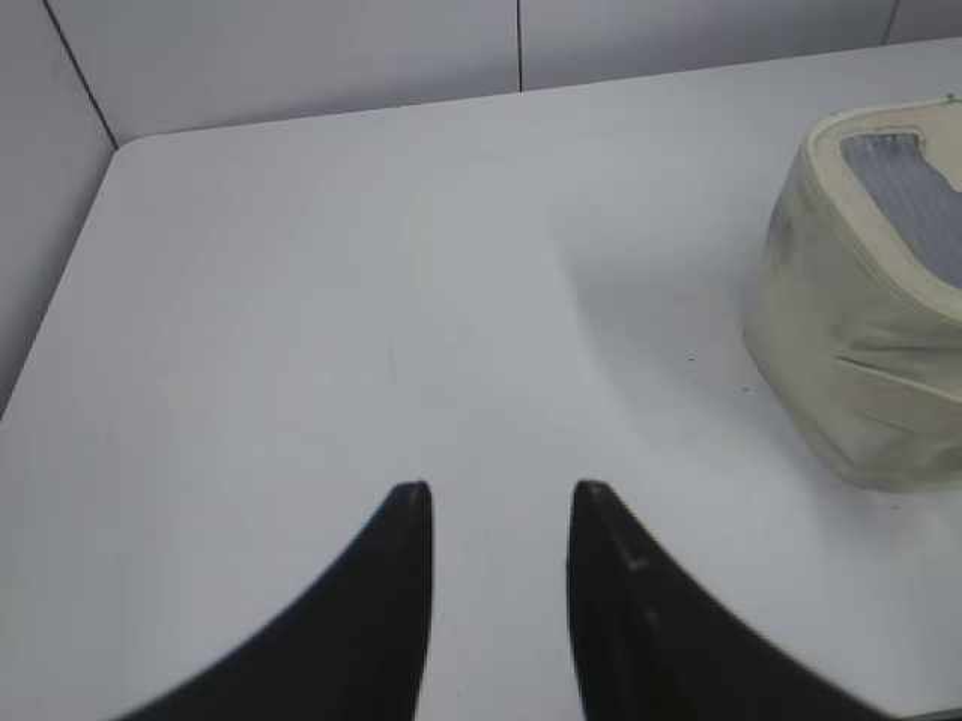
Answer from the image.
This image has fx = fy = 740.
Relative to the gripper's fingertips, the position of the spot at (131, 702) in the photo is lower.
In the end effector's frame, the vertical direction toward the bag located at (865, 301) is down.
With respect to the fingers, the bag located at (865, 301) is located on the right.
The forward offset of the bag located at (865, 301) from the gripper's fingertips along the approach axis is 0.212 m.
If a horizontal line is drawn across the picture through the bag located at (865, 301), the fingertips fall below it.
